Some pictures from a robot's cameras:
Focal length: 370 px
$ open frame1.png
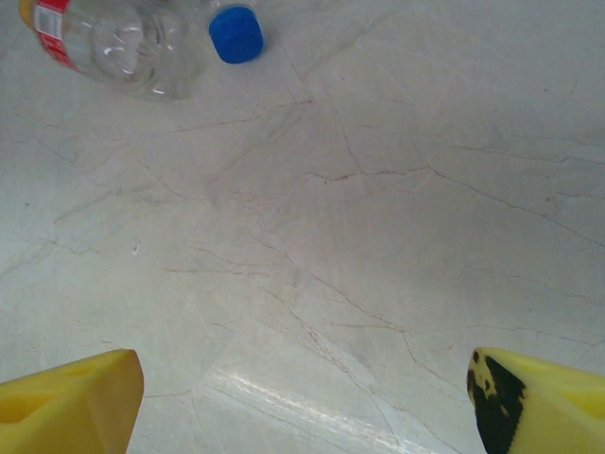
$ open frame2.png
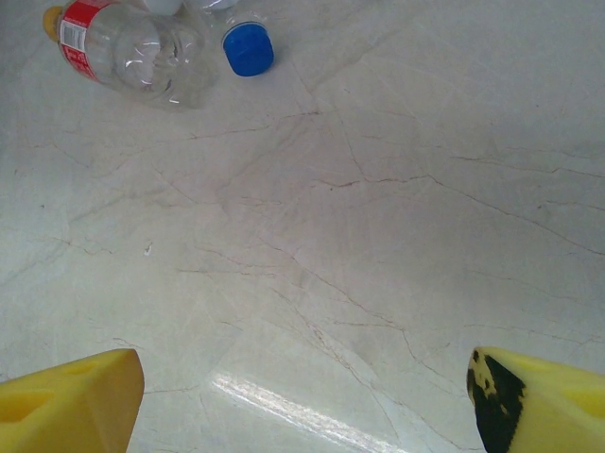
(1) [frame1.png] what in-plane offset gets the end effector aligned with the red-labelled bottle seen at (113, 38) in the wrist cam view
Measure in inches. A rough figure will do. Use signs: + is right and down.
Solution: [-4, -3]
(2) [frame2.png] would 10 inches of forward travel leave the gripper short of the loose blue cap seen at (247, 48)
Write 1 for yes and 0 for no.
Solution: 0
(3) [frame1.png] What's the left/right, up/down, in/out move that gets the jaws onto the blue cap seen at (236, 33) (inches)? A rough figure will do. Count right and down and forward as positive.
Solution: [-2, -3, 7]
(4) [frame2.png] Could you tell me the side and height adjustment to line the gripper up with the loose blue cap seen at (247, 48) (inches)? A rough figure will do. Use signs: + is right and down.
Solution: [-1, -3]
